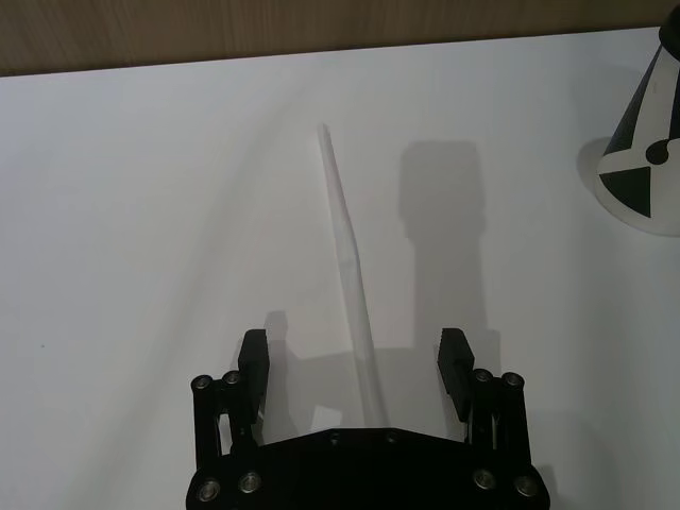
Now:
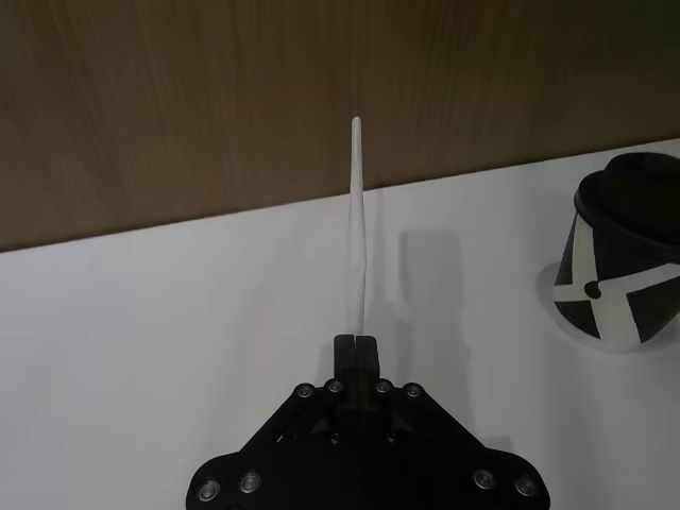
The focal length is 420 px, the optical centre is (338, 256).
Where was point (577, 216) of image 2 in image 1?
[659, 53]
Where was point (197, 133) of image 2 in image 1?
out of view
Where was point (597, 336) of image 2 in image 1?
[648, 214]
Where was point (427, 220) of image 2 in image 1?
[456, 84]
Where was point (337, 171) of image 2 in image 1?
[355, 18]
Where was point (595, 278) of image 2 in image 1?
[665, 137]
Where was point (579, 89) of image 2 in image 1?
out of view
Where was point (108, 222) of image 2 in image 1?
[82, 58]
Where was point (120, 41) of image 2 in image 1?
out of view
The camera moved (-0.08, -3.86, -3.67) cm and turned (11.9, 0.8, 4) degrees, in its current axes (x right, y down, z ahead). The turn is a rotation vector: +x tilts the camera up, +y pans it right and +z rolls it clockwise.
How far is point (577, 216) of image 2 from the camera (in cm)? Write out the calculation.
Same point in image 1: (659, 53)
Lens distortion: small
With the camera's turn undone = (659, 53) rotated by (-11.9, -0.8, -4) degrees = (615, 134)
Parallax in y = 134 − 216 = -82 px
Pixels from centre = 134 − 256 = -122 px
Depth = (focal length × move down − pixels from centre × move ahead) / parallax = (420 × (-3.86) − (-122) × (-3.67)) / (-82) = (-1621.2 − 447.74) / (-82) = -2068.94 / (-82) = 25.2 cm
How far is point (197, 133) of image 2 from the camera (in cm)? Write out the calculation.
Same point in image 1: out of view, so can't triangulate
Estimated depth ≈ 34.6 cm
